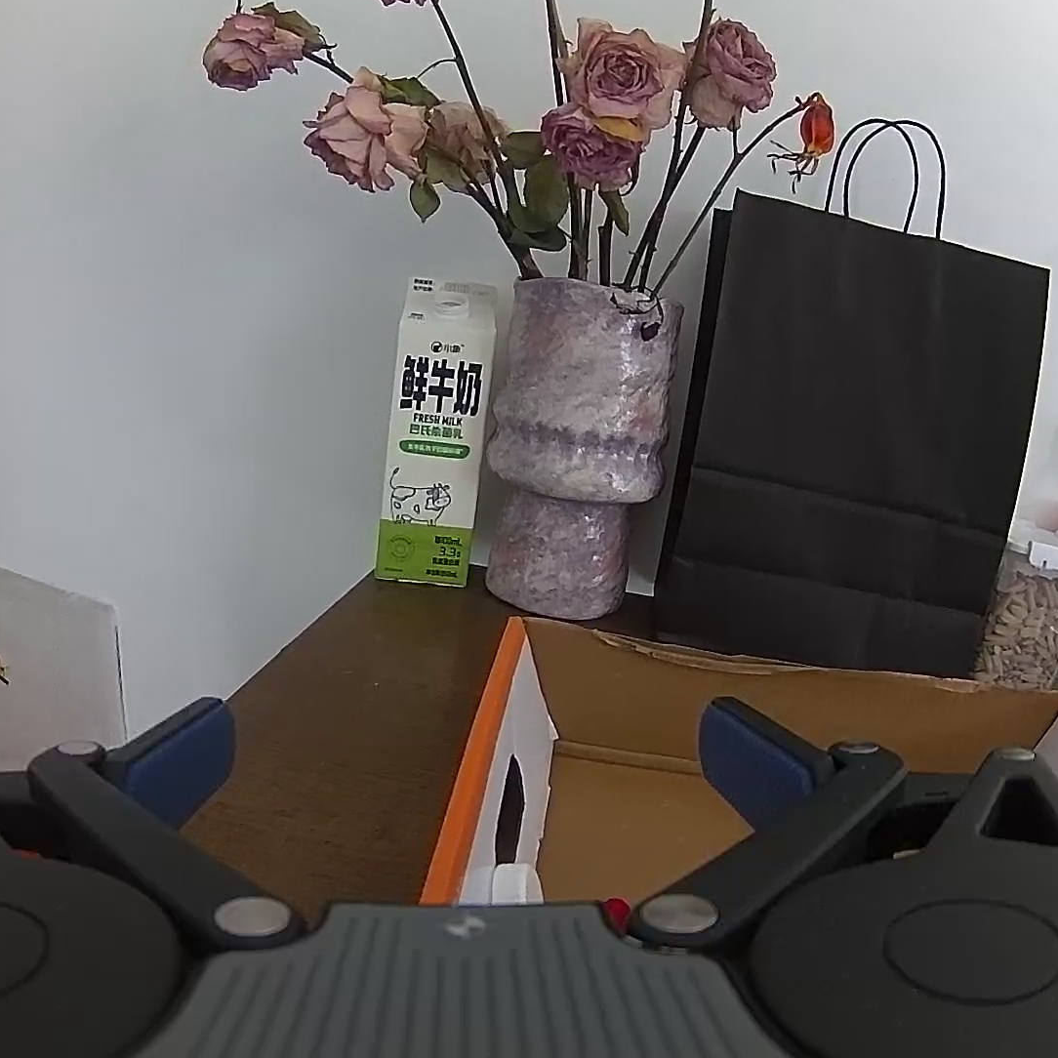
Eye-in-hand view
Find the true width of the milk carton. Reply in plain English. Measured across, the milk carton comes to 2.8 inches.
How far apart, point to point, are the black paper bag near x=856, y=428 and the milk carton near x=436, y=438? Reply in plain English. The distance from the black paper bag to the milk carton is 12.2 inches.
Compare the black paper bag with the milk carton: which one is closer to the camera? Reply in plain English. From the camera's viewpoint, the closer of the black paper bag and the milk carton is the black paper bag.
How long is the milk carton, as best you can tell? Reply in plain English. The real-world length of the milk carton comes to approximately 9.2 inches.
